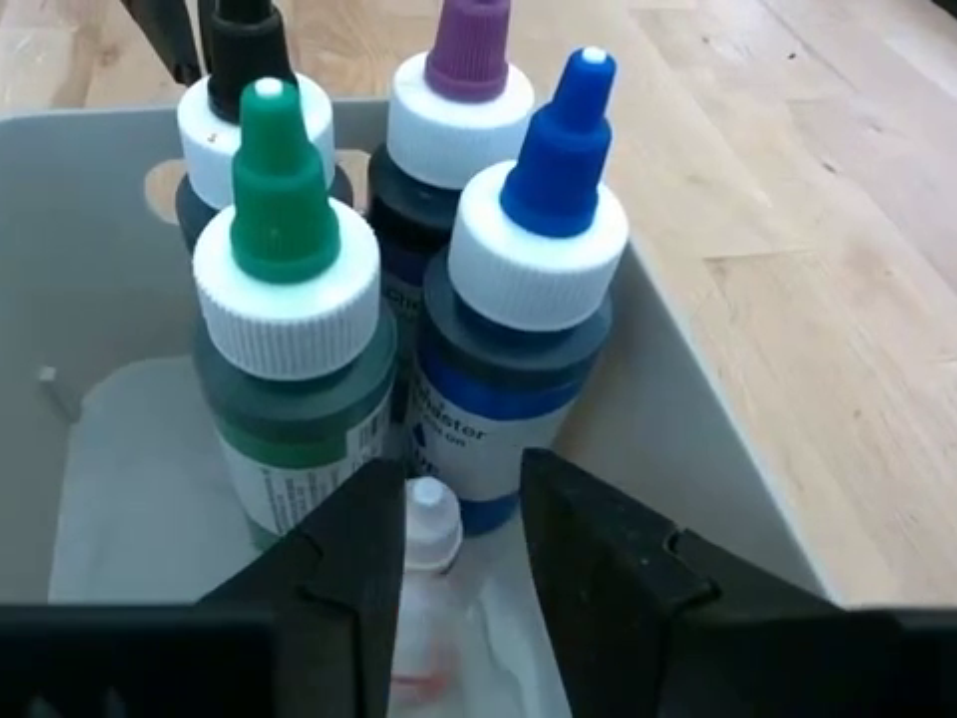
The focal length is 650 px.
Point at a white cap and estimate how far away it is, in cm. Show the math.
Location: (529, 278)
Edge pixels: (452, 230), (613, 271)
Apparent size = √((613 − 452)² + (271 − 230)²) = 166 px
Physical size ≈ 2.6 cm
Depth = focal length × physical size ÷ apparent size = 650 × 2.6 ÷ 166 = 10.2 cm
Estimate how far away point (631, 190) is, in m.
0.27
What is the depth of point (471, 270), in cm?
10.5
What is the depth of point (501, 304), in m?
0.10
